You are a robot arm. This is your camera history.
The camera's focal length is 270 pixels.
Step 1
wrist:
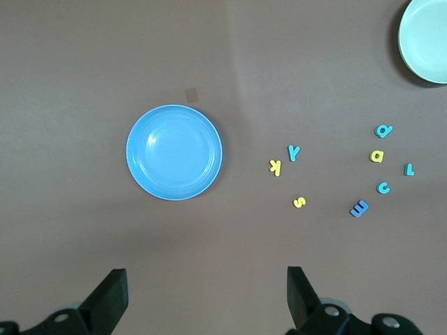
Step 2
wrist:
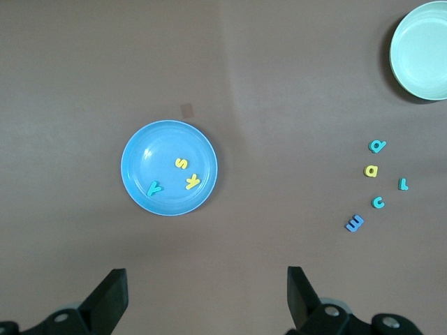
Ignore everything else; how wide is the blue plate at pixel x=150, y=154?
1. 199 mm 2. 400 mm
1. 199 mm
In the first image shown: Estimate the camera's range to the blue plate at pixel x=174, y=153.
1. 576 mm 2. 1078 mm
1. 576 mm
